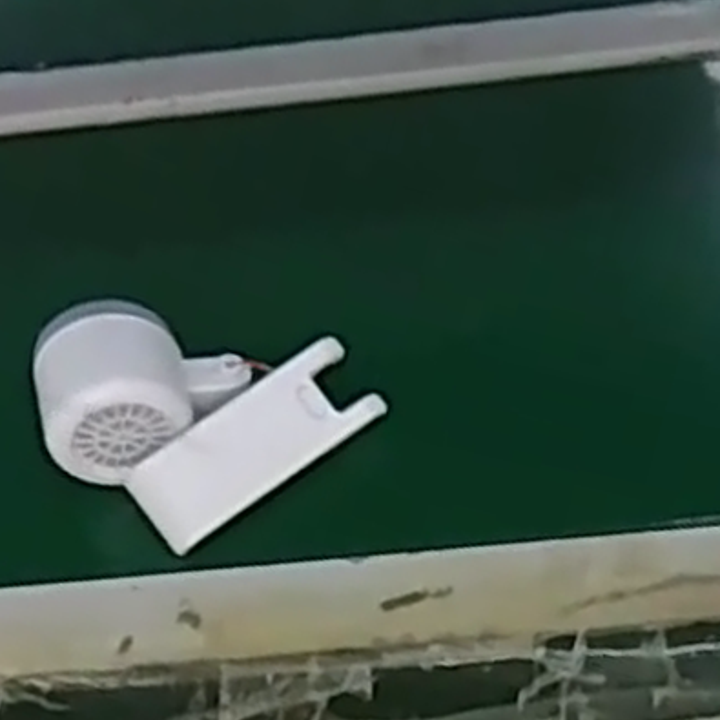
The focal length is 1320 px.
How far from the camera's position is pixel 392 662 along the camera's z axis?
0.472m

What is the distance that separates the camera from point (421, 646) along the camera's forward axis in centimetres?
47.5

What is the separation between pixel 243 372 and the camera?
554 millimetres

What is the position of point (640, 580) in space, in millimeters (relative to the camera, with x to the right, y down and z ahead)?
(103, 81, 476)

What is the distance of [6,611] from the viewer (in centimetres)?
51.3

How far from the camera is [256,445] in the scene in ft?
1.752

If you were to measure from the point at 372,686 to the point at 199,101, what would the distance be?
388 mm

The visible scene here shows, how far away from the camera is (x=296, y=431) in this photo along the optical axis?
1.762ft

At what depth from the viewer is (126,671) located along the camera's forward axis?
1.608ft

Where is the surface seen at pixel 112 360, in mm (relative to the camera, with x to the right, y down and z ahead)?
(-98, 1, 539)

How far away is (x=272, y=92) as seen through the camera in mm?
738

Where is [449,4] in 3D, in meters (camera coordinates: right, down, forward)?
(0.054, -0.210, 0.812)

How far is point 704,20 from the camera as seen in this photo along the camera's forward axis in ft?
2.376
